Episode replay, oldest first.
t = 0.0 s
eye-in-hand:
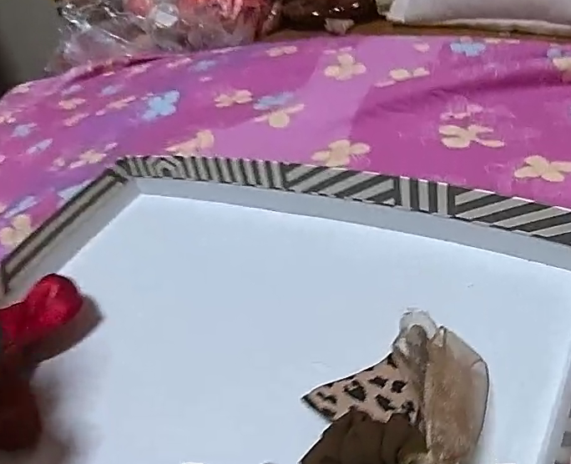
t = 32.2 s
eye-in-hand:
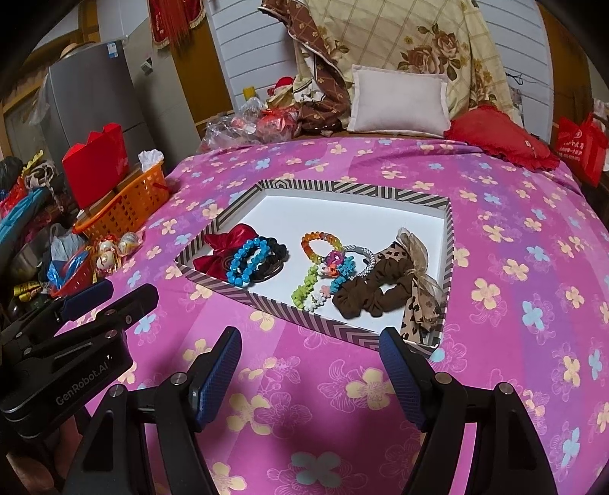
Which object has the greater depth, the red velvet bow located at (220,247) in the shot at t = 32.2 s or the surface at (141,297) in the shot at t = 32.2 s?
The red velvet bow located at (220,247) in the shot at t = 32.2 s.
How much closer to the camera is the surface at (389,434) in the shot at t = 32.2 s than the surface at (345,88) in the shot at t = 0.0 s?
31.9 cm.
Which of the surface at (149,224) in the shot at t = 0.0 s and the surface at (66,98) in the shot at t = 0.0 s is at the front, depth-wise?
The surface at (149,224) in the shot at t = 0.0 s.
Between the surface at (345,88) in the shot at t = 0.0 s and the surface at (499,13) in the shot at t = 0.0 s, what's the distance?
~42.1 cm.
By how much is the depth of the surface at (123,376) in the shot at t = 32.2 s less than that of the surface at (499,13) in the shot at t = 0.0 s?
49.1 cm.
